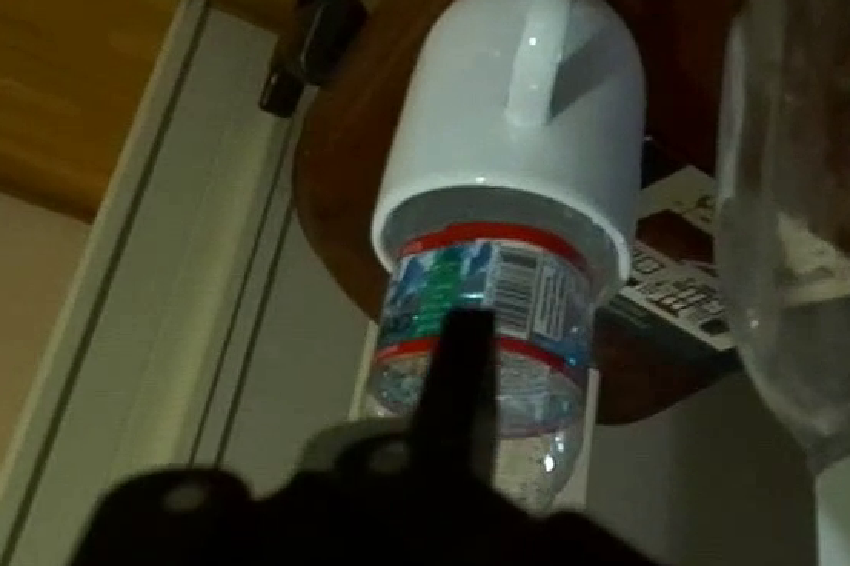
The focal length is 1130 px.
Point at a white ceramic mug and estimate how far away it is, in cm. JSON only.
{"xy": [523, 103], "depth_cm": 32.5}
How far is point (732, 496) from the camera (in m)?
2.01
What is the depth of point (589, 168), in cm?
33.5
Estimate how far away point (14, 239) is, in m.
2.53
